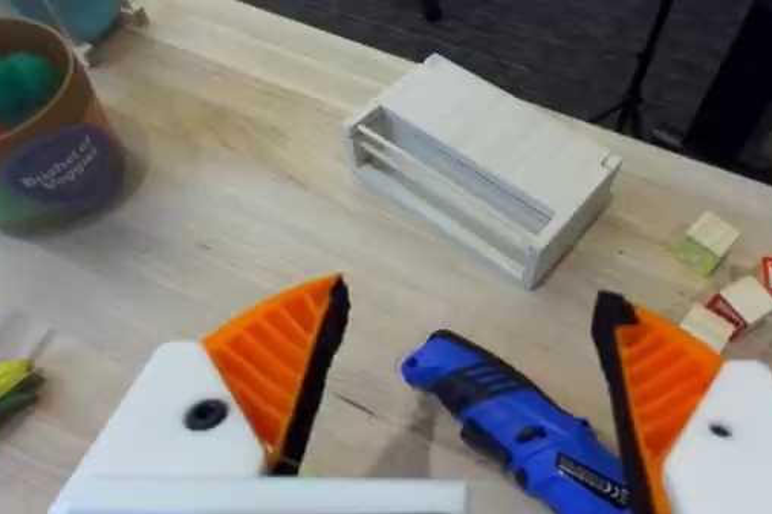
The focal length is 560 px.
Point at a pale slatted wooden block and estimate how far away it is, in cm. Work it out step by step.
Pixel: (482, 165)
Edges: (436, 227), (519, 100)
Span in pixels = sqrt((519 - 436)**2 + (227 - 100)**2) = 152 px
Physical span ~ 12.0 cm
Distance from the camera = focal length * physical span / span in pixels = 560 * 12.0 / 152 = 44.2 cm
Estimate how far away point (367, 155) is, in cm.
45.9
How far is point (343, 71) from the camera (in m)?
0.536
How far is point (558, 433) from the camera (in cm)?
31.8
